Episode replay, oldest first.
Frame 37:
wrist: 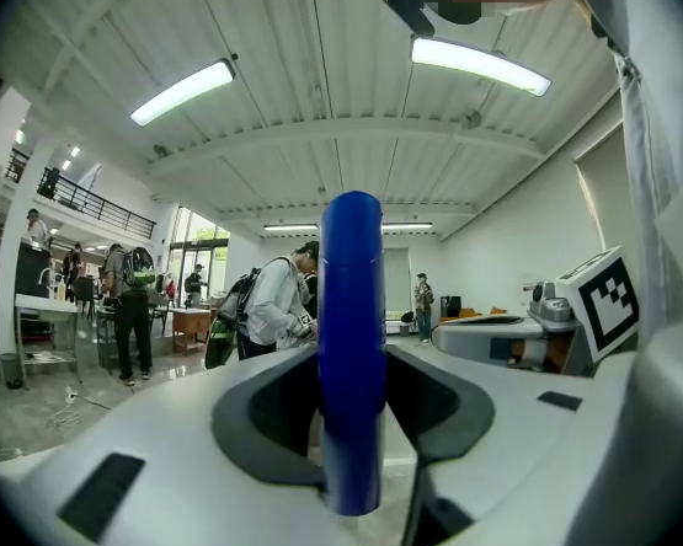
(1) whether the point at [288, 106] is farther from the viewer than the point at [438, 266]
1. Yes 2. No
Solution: 2. No
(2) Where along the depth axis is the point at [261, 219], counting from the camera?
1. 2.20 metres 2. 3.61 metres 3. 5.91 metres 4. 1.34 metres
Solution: 2. 3.61 metres
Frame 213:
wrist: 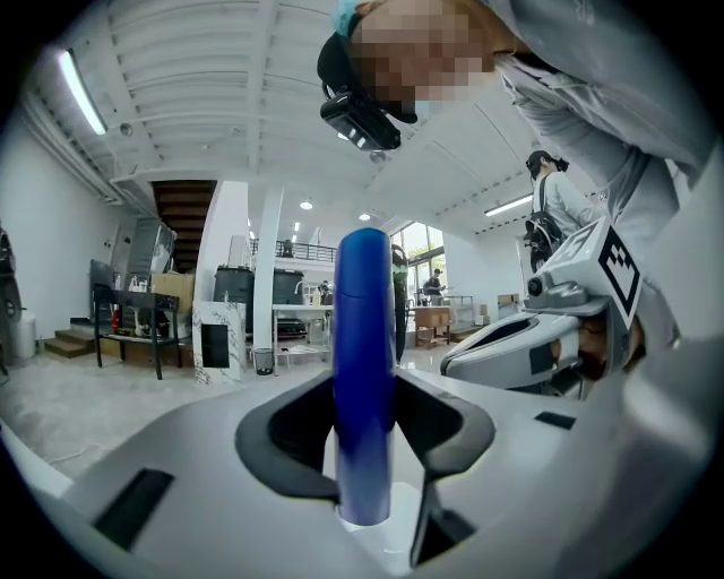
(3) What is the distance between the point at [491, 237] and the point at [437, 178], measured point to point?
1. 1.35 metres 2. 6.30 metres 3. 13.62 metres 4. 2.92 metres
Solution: 4. 2.92 metres
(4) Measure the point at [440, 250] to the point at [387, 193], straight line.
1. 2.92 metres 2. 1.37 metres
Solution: 1. 2.92 metres
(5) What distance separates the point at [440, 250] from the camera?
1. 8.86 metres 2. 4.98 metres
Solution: 2. 4.98 metres
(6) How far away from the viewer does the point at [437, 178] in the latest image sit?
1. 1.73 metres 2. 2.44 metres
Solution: 2. 2.44 metres
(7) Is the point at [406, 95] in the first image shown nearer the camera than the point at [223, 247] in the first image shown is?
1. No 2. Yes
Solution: 2. Yes
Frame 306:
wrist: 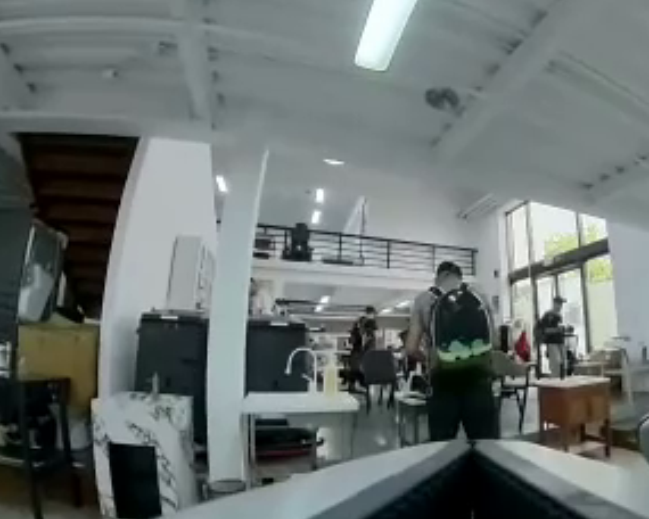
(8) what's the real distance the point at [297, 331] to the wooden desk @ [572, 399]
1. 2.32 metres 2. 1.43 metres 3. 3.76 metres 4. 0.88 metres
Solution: 1. 2.32 metres
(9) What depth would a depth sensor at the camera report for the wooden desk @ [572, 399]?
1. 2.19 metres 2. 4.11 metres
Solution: 1. 2.19 metres
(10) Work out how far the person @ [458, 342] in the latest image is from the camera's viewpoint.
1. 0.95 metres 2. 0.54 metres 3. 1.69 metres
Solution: 3. 1.69 metres
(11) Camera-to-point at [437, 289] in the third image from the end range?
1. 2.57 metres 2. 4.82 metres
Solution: 2. 4.82 metres
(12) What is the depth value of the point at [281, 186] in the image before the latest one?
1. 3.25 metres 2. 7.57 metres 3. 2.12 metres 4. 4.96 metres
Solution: 3. 2.12 metres
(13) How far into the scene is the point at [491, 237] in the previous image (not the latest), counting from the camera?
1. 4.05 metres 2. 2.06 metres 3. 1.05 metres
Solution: 1. 4.05 metres
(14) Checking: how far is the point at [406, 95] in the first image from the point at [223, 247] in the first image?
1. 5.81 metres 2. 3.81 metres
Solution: 1. 5.81 metres
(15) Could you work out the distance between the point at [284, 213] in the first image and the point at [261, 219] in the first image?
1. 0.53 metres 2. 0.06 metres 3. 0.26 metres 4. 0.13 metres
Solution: 1. 0.53 metres
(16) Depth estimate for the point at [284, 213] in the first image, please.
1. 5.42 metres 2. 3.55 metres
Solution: 2. 3.55 metres
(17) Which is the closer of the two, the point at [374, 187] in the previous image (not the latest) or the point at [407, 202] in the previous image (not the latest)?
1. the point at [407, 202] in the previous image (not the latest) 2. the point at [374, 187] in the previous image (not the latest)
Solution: 2. the point at [374, 187] in the previous image (not the latest)
